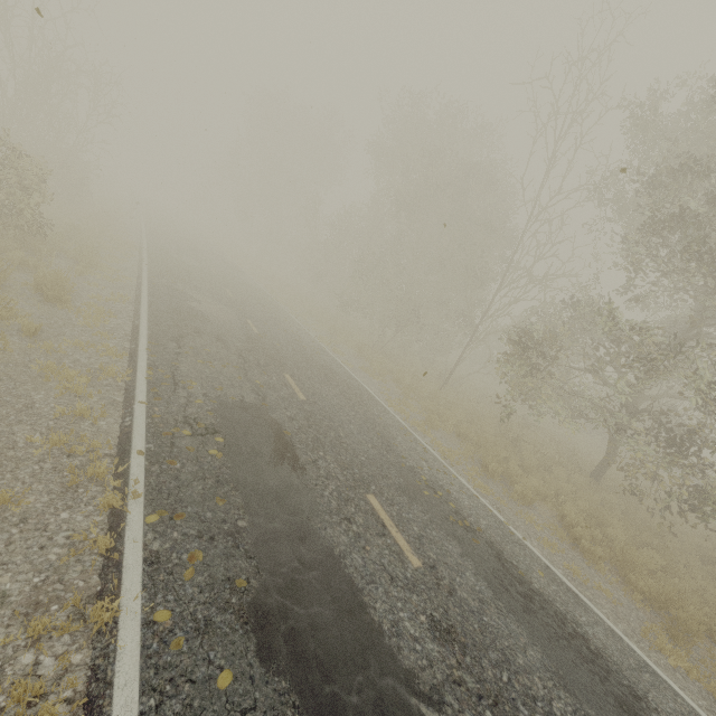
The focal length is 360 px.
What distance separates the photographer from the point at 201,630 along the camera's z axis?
131 inches

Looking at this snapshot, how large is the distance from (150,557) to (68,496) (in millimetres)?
1374

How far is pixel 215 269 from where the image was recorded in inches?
894

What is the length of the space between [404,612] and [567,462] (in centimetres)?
1324

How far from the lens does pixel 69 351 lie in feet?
23.4

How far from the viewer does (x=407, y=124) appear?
25.1m

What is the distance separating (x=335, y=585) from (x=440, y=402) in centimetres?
1320

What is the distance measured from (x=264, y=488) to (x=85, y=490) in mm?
2218

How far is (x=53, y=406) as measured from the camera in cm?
550

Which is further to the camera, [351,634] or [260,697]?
[351,634]

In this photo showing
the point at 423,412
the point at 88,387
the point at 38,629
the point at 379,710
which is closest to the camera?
the point at 38,629

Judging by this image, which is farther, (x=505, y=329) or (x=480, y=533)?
(x=505, y=329)

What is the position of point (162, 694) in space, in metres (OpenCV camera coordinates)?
(-1.53, 2.64, 2.81)

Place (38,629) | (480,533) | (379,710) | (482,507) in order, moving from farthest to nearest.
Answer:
(482,507) → (480,533) → (379,710) → (38,629)

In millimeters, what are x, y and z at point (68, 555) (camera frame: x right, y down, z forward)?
(-2908, 1985, 3600)

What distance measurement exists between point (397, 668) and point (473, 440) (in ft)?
32.2

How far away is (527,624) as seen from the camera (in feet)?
16.8

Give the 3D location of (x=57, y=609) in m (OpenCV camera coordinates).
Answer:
(-2.65, 2.21, 3.15)

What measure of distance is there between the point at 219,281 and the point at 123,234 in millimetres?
7998

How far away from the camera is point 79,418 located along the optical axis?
5.48m

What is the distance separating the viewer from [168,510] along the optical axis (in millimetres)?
4410

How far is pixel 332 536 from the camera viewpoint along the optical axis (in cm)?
508

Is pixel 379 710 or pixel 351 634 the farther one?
pixel 351 634
